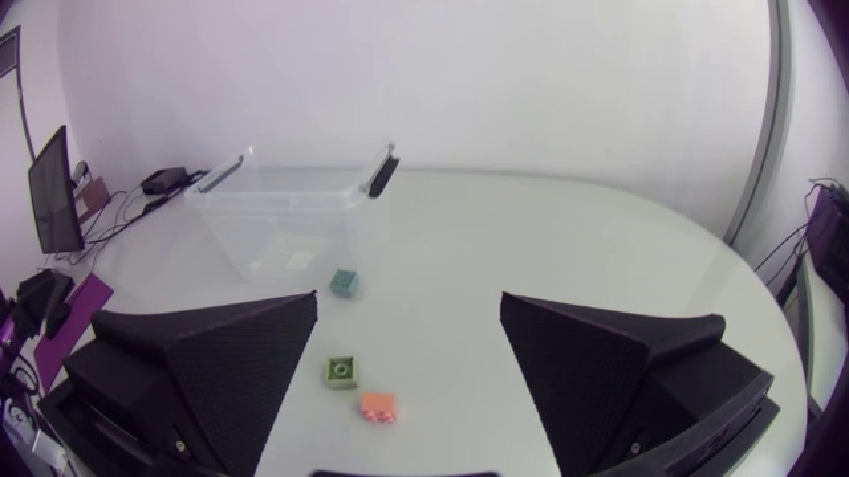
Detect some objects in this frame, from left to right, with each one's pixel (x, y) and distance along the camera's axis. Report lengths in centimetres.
- black electronic device: [167, 180]; 80.6 cm
- clear plastic bin: [275, 220]; 32.4 cm
- green toy block: [341, 374]; 29.1 cm
- green toy block: [344, 284]; 39.9 cm
- orange toy block: [377, 407]; 24.9 cm

